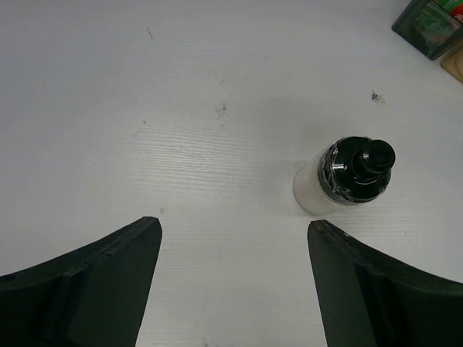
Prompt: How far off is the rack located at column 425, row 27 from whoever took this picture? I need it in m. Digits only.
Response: 0.361

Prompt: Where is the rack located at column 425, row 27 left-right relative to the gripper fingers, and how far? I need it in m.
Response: right: 0.224

